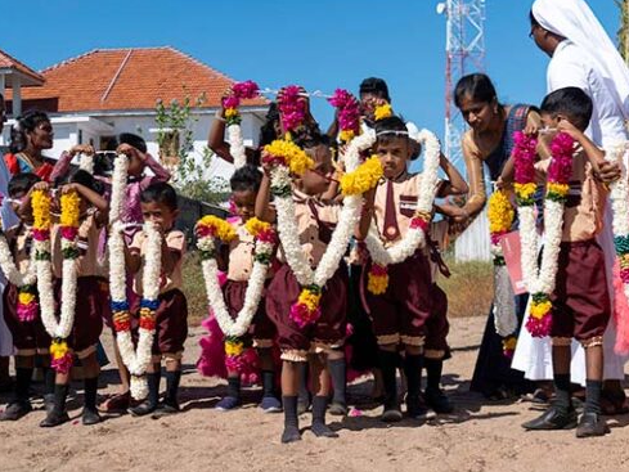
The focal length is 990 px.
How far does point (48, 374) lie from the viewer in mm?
8029

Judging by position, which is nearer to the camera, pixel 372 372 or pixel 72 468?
pixel 72 468

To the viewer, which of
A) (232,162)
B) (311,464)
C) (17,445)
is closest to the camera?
(311,464)

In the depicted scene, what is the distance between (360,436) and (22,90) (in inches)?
1640

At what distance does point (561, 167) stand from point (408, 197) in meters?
1.14

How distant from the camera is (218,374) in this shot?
830 centimetres

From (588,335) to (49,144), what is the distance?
4893 millimetres

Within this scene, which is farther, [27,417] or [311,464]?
[27,417]

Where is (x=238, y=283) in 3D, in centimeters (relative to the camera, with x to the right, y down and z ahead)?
(-58, 37, 768)

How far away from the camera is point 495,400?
761 cm

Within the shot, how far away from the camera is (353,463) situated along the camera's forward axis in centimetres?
560

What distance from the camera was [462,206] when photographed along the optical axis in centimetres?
717

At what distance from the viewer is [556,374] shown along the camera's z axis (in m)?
6.30

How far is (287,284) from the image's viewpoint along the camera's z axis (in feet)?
21.4

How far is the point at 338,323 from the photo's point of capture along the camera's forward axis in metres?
6.49

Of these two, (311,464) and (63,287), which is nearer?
(311,464)

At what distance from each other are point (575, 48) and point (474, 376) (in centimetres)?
277

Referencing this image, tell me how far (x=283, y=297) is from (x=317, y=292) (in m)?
0.29

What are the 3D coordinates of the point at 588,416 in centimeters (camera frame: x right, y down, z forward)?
(169, 111, 606)

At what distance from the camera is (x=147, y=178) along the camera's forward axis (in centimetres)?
816

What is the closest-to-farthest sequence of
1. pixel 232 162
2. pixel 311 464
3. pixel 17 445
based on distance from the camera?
1. pixel 311 464
2. pixel 17 445
3. pixel 232 162

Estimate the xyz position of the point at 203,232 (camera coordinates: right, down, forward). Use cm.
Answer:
(-81, -3, 731)

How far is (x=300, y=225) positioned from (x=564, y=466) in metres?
2.47
